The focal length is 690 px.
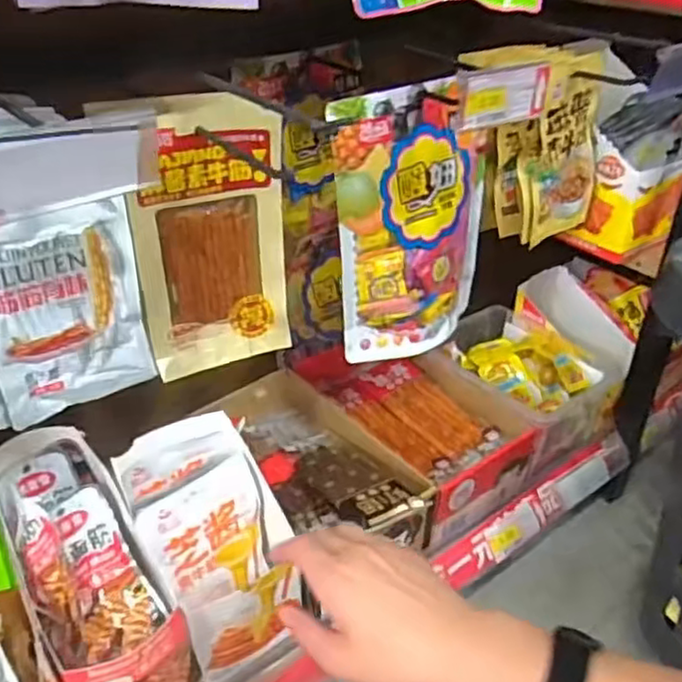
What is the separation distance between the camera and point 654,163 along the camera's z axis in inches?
28.72

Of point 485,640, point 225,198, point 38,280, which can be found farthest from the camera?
point 225,198

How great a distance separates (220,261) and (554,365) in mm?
456

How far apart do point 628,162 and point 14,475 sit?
67.8 cm

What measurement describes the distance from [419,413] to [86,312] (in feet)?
1.442

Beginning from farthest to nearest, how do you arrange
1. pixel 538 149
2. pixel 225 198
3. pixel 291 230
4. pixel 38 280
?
pixel 291 230 → pixel 538 149 → pixel 225 198 → pixel 38 280

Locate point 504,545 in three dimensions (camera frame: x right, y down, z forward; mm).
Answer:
(178, 224, 754)

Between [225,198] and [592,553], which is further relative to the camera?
[592,553]

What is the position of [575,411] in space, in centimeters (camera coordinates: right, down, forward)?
(28.0, 8.5, 82.5)

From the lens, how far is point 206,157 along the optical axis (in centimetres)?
52.3

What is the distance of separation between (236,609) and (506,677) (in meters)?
0.272

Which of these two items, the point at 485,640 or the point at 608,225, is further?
the point at 608,225

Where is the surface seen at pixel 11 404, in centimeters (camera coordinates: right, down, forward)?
(-22.4, 4.3, 47.1)

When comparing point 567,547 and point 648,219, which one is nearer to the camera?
point 648,219

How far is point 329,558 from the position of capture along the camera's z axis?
1.449ft

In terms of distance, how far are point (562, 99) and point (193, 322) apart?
410 mm

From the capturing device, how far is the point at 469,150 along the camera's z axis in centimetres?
65.1

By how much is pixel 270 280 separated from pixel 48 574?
29.0 centimetres

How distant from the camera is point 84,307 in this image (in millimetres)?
472

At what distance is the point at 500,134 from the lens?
70.1cm

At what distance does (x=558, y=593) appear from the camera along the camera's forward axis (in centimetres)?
83.9

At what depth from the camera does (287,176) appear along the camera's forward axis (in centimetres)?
72.9

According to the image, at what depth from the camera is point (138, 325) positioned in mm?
503
